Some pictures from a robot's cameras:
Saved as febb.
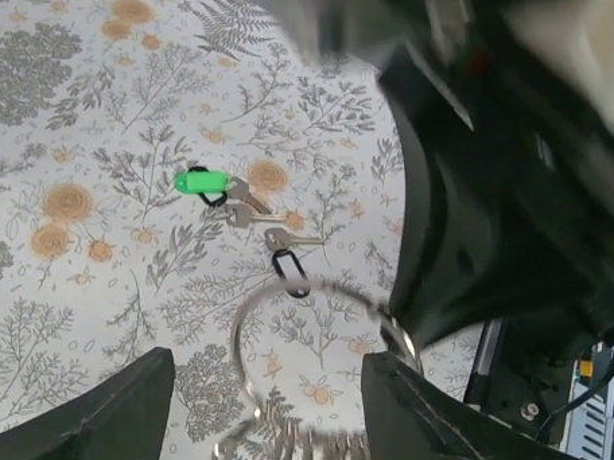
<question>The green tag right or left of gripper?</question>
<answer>left</answer>
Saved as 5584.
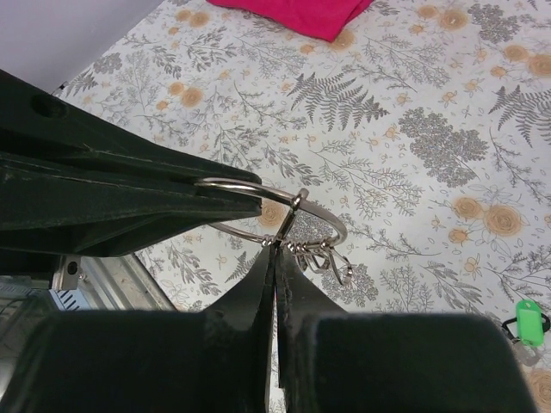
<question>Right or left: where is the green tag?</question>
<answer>right</answer>
